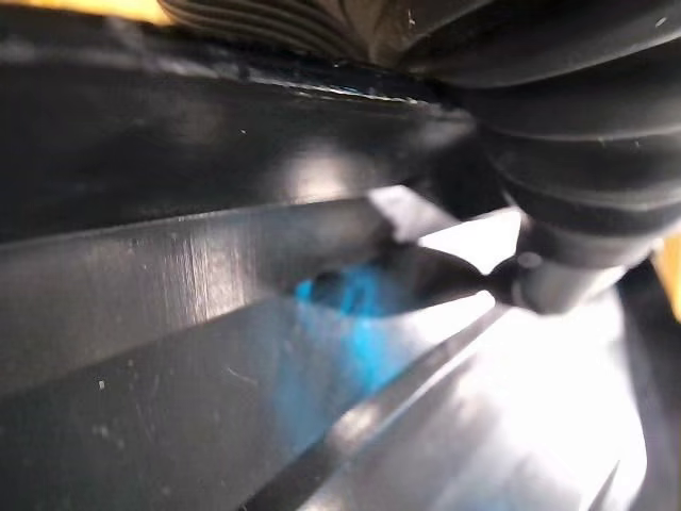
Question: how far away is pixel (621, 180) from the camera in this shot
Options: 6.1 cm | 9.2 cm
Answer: 6.1 cm

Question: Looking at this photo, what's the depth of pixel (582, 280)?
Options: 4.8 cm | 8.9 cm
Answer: 8.9 cm

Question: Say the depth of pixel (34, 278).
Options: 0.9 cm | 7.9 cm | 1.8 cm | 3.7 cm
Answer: 7.9 cm

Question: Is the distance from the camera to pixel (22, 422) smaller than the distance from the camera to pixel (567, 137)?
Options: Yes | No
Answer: No

